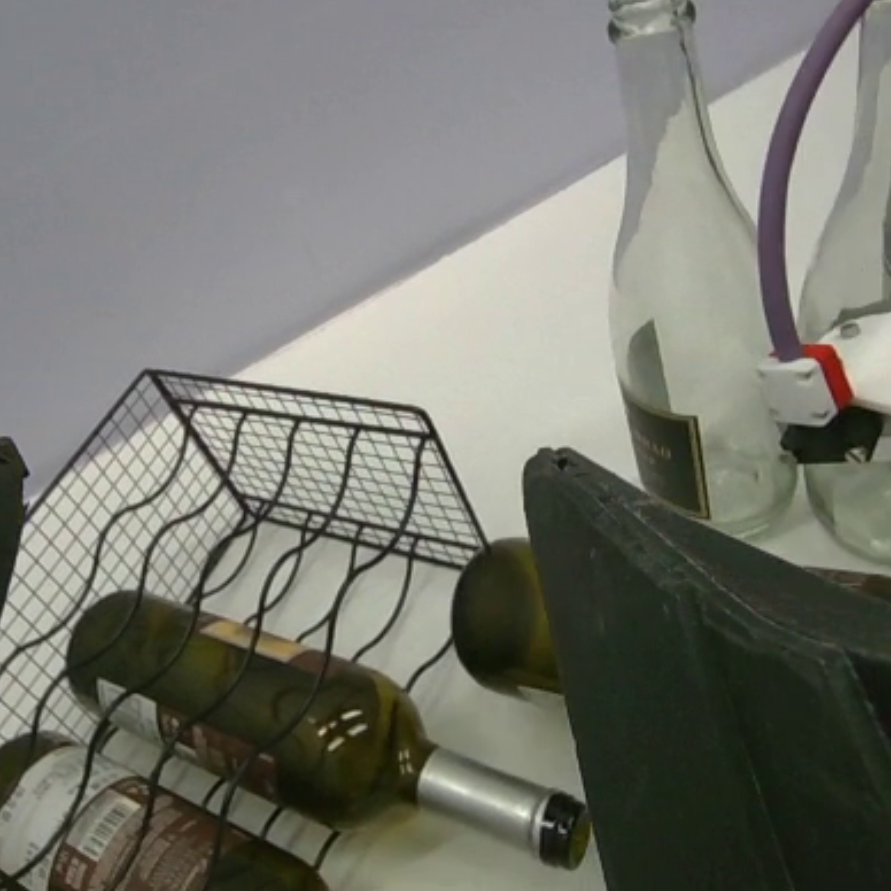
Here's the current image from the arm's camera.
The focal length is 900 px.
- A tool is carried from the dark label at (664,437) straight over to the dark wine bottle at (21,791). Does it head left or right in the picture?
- left
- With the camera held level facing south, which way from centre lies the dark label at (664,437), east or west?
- west
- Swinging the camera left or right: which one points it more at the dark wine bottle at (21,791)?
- left
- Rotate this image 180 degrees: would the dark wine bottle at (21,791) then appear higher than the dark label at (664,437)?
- yes
